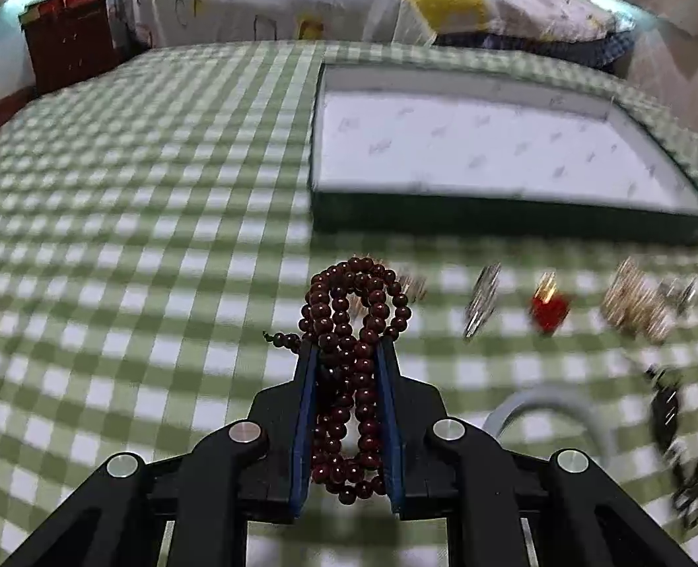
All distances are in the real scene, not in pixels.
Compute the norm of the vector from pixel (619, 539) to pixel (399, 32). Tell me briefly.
Around 67.8 centimetres, point to point.
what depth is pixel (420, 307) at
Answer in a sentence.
It's roughly 20.6 centimetres from the lens.
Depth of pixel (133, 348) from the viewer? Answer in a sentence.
It's 18.0 centimetres away.
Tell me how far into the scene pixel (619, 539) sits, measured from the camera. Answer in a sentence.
Its depth is about 4.6 centimetres.
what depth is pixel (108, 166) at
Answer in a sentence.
The depth is 28.2 centimetres.
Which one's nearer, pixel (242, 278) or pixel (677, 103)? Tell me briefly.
Pixel (242, 278), by the look of it.
